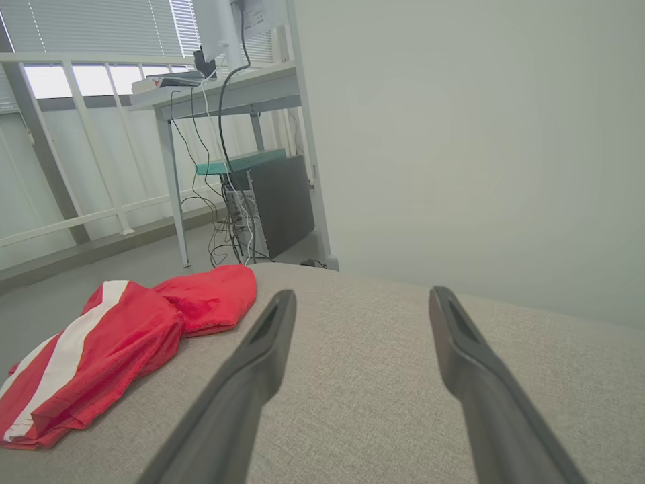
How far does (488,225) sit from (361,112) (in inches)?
15.13

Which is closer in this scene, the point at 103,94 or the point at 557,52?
the point at 557,52

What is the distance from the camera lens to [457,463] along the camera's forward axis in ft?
0.672

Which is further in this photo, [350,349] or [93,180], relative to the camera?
[93,180]

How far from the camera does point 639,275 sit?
1.671ft

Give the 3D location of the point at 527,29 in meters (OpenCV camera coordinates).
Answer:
(0.338, -0.353, 0.533)

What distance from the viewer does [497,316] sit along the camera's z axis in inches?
14.38

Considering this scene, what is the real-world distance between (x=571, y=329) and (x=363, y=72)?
649 mm

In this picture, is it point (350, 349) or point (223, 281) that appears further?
point (223, 281)

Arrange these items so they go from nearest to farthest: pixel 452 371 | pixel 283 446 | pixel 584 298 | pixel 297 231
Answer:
pixel 452 371
pixel 283 446
pixel 584 298
pixel 297 231

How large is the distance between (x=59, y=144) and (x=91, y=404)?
6.499 feet

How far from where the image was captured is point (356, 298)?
46.9 cm

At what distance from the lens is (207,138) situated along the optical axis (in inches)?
87.95

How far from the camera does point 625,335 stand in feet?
0.987

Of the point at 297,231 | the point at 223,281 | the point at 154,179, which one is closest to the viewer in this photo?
the point at 223,281

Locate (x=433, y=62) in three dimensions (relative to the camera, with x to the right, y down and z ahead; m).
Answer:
(0.214, -0.345, 0.641)

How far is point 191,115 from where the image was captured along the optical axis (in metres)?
1.231

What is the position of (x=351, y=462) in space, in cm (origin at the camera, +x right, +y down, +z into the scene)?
(2.0, 15.9, 22.4)

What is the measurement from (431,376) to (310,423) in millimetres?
116

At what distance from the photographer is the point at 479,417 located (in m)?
0.067

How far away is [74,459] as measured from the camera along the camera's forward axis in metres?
0.290

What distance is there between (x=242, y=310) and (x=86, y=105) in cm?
196.5

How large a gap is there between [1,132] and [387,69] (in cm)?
189.8
